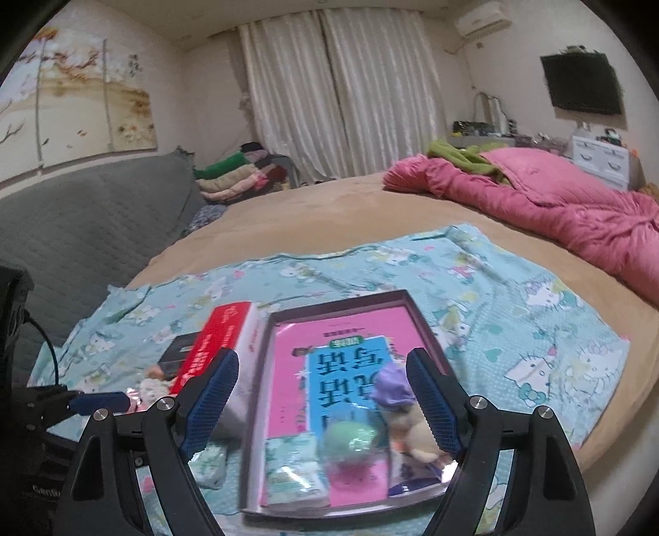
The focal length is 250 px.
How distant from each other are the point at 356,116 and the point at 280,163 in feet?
3.309

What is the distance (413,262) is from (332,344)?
28.2 centimetres

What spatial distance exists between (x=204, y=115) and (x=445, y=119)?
288.5cm

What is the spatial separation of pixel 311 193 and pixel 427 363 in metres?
1.476

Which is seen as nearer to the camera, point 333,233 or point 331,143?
point 333,233

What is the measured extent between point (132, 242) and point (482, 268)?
130.3cm

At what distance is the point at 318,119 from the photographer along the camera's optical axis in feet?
7.840

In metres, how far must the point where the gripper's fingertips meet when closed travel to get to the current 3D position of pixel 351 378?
0.189

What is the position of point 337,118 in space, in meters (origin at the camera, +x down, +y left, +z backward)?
(-1.817, -0.135, -2.395)

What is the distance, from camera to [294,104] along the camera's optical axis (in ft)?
7.478

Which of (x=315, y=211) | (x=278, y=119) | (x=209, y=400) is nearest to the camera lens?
(x=209, y=400)

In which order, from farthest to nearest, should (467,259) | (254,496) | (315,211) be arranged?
(315,211)
(467,259)
(254,496)

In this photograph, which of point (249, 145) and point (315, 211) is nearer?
point (315, 211)

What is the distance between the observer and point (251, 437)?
0.223 metres

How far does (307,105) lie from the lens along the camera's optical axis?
7.524 ft

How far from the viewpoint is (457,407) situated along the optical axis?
69mm

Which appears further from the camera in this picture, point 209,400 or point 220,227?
point 220,227

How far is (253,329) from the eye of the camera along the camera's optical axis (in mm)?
331

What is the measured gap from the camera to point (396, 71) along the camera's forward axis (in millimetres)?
2103

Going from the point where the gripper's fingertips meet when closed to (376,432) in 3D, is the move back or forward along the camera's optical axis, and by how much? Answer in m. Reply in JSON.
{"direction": "forward", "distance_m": 0.066}

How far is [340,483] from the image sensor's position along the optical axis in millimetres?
183

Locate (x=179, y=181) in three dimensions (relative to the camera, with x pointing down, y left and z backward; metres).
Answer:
(-0.692, 0.997, -1.445)

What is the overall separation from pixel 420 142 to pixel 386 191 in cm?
207.3

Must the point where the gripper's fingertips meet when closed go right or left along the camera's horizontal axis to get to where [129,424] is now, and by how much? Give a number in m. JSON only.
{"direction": "left", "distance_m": 0.066}

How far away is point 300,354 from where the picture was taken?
1.144 feet

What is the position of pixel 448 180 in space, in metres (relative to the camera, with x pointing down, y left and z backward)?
(-0.388, -0.471, -0.835)

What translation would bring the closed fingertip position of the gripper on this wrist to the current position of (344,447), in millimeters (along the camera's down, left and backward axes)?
(104, -16, -54)
